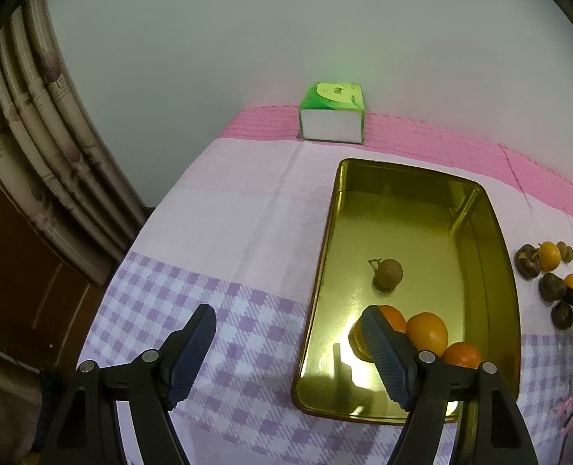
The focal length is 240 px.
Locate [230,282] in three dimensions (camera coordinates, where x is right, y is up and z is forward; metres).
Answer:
(-0.054, -0.047, 0.220)

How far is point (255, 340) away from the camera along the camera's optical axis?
184mm

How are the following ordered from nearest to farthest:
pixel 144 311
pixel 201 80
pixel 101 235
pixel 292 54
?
pixel 144 311, pixel 292 54, pixel 201 80, pixel 101 235

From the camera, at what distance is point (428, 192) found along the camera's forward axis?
0.242m

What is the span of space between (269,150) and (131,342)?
0.319m

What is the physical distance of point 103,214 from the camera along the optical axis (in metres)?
0.778

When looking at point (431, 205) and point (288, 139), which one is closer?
point (431, 205)

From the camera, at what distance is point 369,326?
0.102 m

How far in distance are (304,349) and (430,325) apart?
0.096 m

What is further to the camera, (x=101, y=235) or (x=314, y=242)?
(x=101, y=235)

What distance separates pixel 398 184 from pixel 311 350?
0.198 metres

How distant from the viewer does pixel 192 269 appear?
235 mm

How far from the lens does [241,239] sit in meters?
0.251

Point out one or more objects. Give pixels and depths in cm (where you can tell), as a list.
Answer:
- oranges [427, 332]: 14.0 cm
- gold tin [498, 230]

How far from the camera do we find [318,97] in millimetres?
326

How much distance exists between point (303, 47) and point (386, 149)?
0.243 metres

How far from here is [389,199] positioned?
26.2 cm

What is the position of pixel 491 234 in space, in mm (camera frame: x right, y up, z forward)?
(210, 1, 179)
